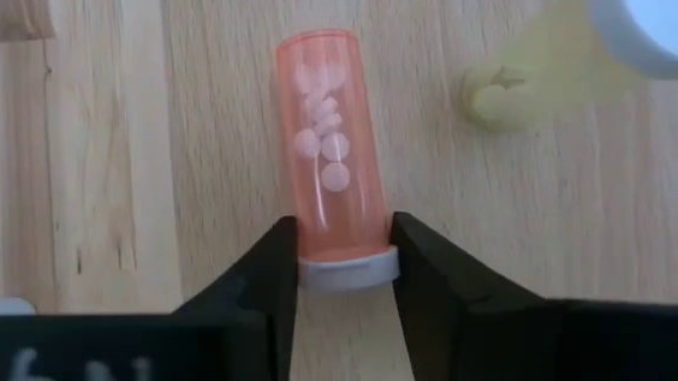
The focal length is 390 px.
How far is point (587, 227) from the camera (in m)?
0.114
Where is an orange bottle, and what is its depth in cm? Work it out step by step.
Position in the image: (328, 154)
Opposite edges: (319, 30), (350, 288)
Size in pixels = sqrt((350 - 319)**2 + (288 - 30)**2) = 260 px
Actual size ~ 6.6 cm
Depth = focal length * actual size / size in pixels = 390 * 6.6 / 260 = 9.9 cm
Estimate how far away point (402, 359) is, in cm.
7.8
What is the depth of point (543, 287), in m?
0.112
